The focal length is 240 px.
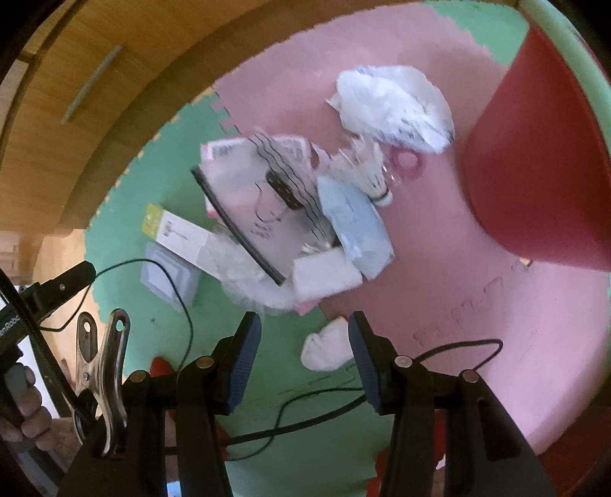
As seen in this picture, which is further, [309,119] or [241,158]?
[309,119]

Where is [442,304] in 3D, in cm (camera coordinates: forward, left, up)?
(25.2, -17.0, -6.0)

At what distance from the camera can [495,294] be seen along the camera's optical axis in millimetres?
233

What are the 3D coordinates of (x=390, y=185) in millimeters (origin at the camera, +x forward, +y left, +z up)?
(265, -103, 86)

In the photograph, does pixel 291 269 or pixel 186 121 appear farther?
pixel 186 121

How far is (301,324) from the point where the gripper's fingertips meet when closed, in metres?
0.172

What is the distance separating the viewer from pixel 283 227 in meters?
0.232

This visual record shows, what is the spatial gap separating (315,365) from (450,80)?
0.462m

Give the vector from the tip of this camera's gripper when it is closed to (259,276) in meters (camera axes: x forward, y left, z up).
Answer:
(0.115, 0.050, 0.015)

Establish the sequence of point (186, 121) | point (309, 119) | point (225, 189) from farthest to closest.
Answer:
point (186, 121) → point (309, 119) → point (225, 189)

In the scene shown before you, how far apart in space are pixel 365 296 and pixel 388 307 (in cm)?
3.3

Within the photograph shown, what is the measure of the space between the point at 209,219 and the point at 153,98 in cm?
26.1

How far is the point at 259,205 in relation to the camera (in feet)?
0.762

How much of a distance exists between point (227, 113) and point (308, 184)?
220mm

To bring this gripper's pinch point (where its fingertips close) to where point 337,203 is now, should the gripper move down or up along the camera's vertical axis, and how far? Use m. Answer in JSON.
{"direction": "up", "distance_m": 0.094}

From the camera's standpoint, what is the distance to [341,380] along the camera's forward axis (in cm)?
28.1

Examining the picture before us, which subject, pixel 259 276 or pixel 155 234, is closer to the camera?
pixel 259 276

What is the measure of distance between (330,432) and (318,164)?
0.381 metres

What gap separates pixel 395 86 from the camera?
21.6cm

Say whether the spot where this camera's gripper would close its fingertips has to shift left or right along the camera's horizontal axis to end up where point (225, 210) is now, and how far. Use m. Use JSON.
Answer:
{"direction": "left", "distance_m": 0.084}

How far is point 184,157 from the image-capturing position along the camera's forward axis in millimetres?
342

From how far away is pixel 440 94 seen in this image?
0.211 metres

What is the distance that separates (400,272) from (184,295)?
0.967 feet

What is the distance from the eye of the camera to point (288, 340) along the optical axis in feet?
0.976

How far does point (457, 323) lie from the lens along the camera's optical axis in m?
0.247

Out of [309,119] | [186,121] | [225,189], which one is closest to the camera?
[225,189]

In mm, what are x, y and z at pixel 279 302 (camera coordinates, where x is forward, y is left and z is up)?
(256, 29, -51)
